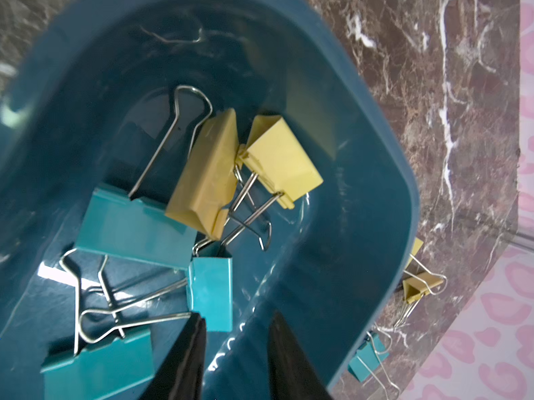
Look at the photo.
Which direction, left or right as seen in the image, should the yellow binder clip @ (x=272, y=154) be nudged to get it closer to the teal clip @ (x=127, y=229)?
left
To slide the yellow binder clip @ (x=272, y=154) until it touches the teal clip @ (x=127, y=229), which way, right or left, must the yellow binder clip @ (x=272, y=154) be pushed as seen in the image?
left
